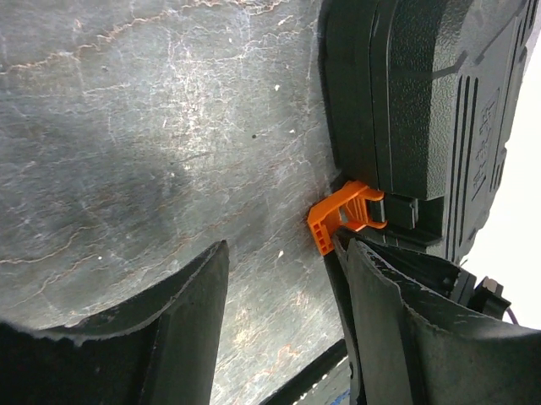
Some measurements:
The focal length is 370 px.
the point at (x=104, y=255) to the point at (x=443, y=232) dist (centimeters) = 18.4
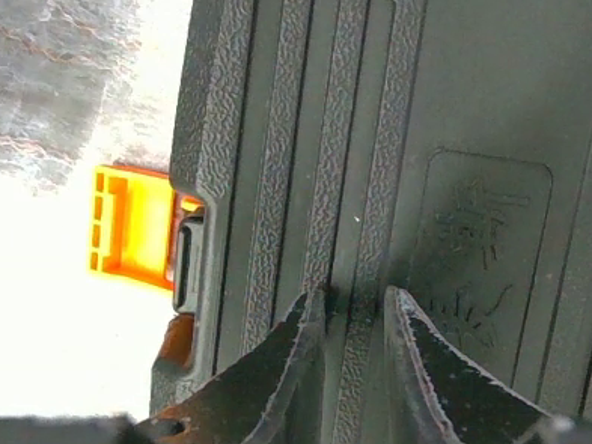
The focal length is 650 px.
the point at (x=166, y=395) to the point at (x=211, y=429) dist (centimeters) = 9.2
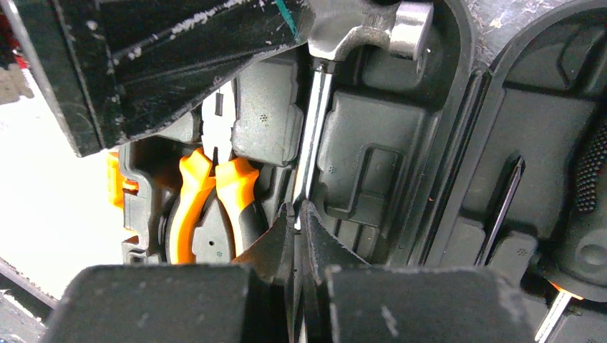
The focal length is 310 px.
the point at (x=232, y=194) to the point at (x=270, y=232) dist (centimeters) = 5.7
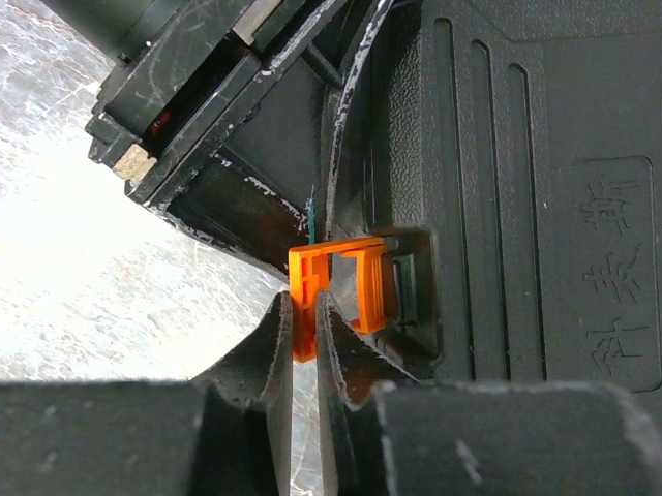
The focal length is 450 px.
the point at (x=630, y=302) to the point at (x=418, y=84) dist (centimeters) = 10.5
